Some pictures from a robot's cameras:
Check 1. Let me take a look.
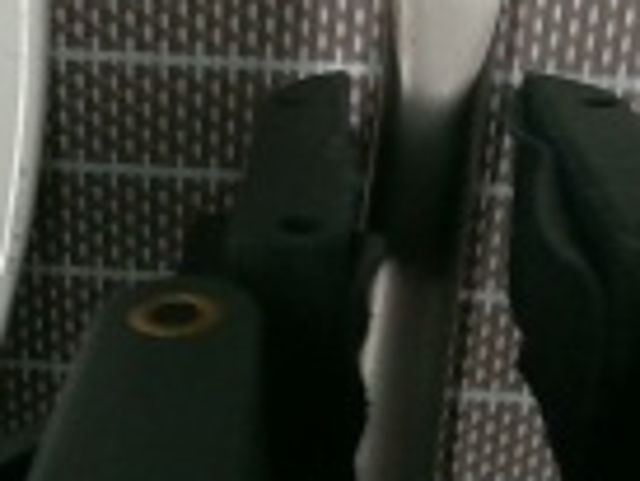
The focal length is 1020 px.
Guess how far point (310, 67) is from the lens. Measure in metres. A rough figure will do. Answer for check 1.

0.11 meters.

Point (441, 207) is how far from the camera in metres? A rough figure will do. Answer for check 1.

0.10 meters.

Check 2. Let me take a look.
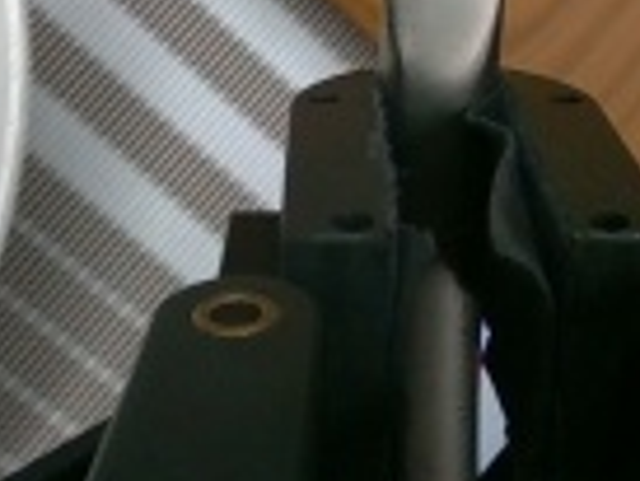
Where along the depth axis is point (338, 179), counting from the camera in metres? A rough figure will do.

0.08 meters.

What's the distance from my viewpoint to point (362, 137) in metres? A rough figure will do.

0.09 meters.

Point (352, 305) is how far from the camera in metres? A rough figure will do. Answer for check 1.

0.08 meters.

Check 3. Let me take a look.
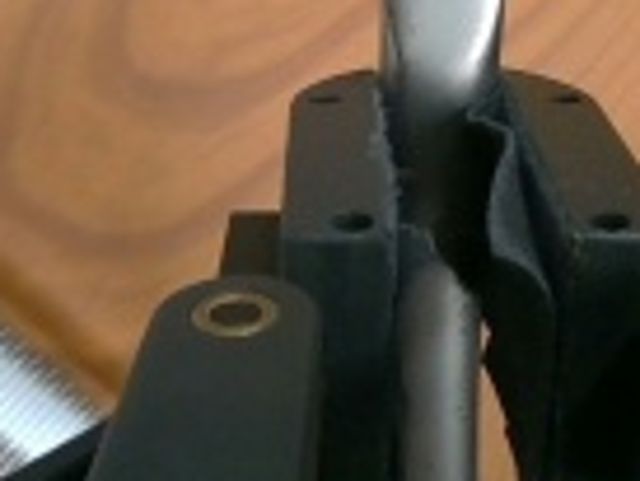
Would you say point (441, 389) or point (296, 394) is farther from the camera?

Point (441, 389).

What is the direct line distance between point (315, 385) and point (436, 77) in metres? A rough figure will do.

0.04 meters.

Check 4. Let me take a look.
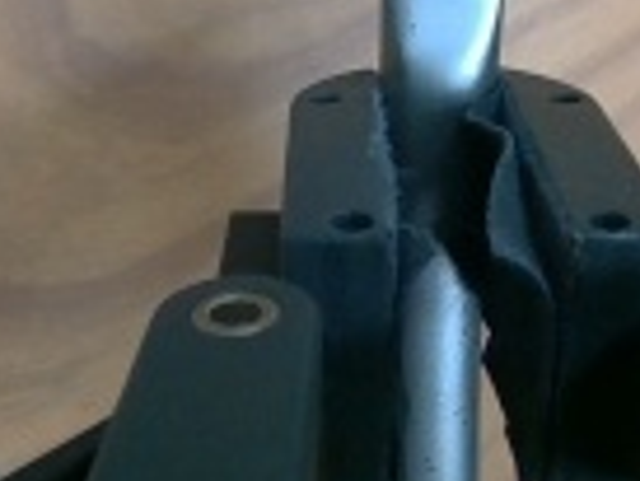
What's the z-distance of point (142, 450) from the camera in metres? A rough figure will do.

0.06 meters.

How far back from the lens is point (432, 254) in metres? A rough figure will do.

0.10 meters.

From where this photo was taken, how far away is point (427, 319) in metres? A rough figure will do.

0.10 meters.

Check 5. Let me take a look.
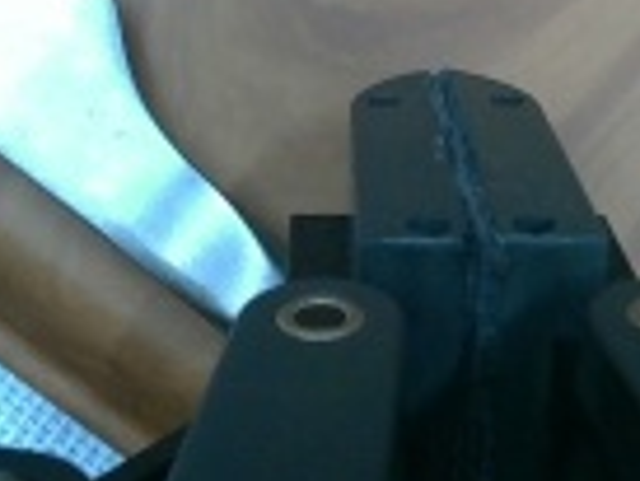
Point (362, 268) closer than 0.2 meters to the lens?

Yes.

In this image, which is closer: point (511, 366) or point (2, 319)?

Point (511, 366).

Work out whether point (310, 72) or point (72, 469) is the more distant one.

Point (310, 72).

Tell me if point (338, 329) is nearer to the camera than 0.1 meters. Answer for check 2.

Yes.

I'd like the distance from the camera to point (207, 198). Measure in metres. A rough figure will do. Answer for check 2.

0.21 meters.

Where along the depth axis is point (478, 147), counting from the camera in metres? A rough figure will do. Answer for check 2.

0.09 meters.

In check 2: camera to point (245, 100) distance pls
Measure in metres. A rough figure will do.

0.21 meters.

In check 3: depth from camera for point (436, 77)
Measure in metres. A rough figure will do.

0.09 meters.

